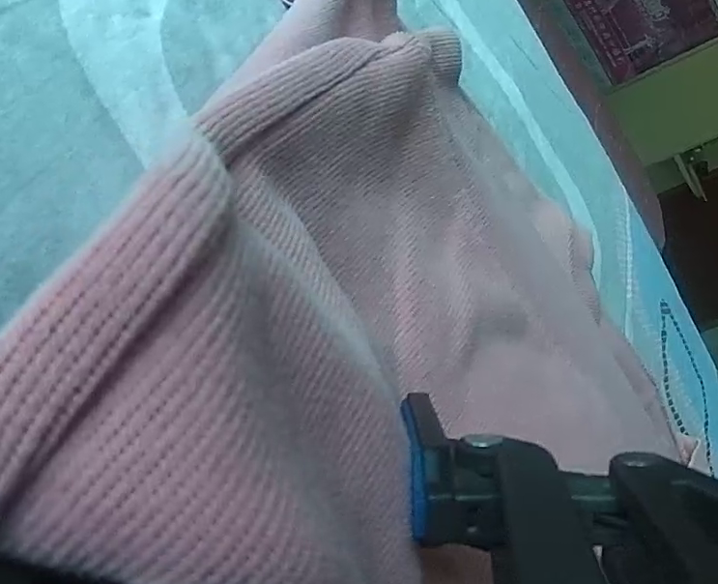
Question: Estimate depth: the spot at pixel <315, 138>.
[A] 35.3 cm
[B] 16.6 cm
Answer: [B] 16.6 cm

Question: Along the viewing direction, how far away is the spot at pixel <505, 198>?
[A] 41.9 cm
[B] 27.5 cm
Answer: [B] 27.5 cm

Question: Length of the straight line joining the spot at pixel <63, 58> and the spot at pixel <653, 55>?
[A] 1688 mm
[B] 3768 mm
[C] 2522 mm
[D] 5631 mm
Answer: [C] 2522 mm

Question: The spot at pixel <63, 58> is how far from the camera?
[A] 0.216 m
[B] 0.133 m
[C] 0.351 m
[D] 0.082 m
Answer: [B] 0.133 m

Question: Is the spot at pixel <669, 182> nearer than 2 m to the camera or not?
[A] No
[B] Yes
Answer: [A] No

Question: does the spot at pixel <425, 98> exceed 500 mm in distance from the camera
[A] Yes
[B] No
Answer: [B] No

